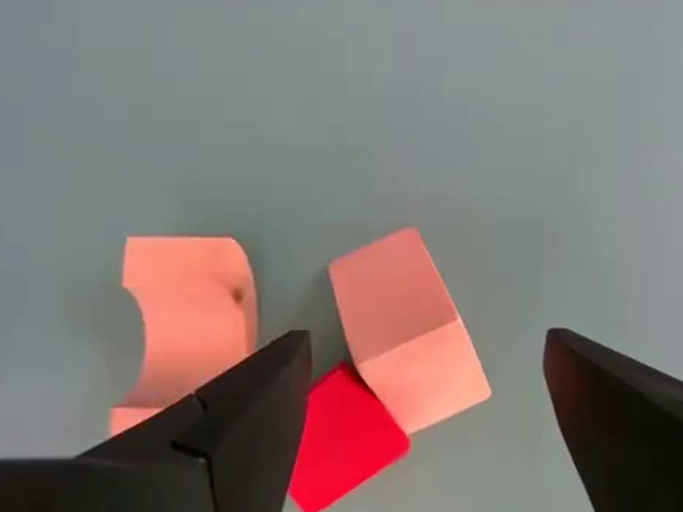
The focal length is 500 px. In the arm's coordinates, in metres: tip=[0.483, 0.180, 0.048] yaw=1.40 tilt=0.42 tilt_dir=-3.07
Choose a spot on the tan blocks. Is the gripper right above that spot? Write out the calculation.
Tan blocks: at (407, 327)
Going straight down, the gripper lands at: (441, 347)
Error right in the image ≈ -0.009 m
Error up in the image ≈ 0.005 m
Image right, in the arm's axes = (cos(yaw), sin(yaw)) = (cos(1.40), sin(1.40)) = (0.170, 0.985)
Image up, in the arm's axes = (-sin(yaw), cos(yaw)) = (-0.985, 0.170)
Move = error right * image right + error up * image up = -0.009 * (0.170, 0.985) + 0.005 * (-0.985, 0.170) = (-0.006, -0.008) m
Goal = tip + move = (0.483, 0.180) + (-0.006, -0.008) = (0.477, 0.172) m
Length of the move = sqrt((-0.006)^2 + (-0.008)^2) = 0.010 m
Lined up (within 0.02 m)? 0.010 < 0.02, so yes
